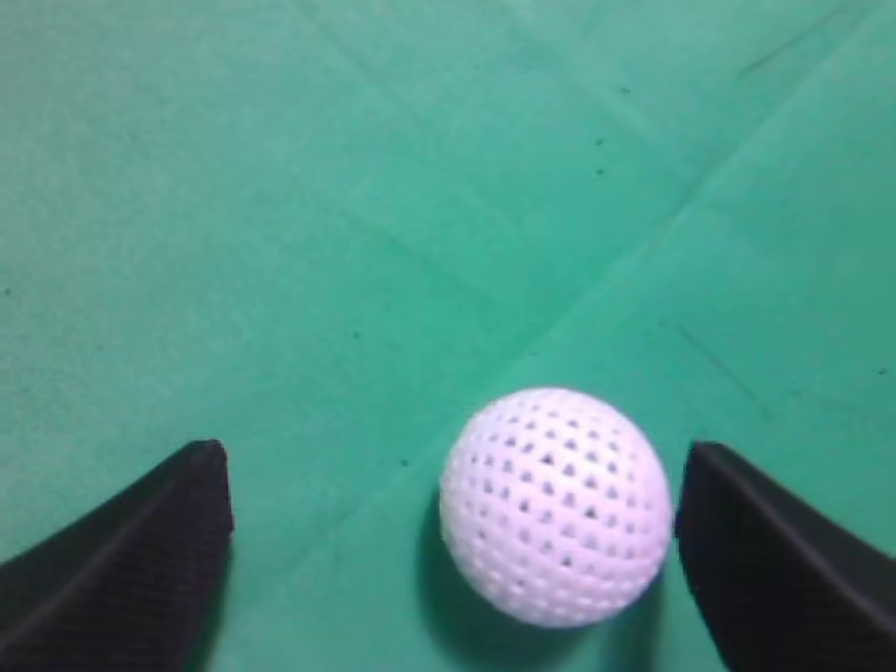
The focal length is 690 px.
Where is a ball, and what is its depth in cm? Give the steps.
Location: (556, 506)
Endpoints: (556, 388), (556, 627)
Span in pixels = 627 - 388 = 239 px
Physical span ~ 3.9 cm
Distance from the camera = focal length * physical span / span in pixels = 690 * 3.9 / 239 = 11.3 cm
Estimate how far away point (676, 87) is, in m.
0.149
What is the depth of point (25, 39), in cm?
13.8
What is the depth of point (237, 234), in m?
0.142
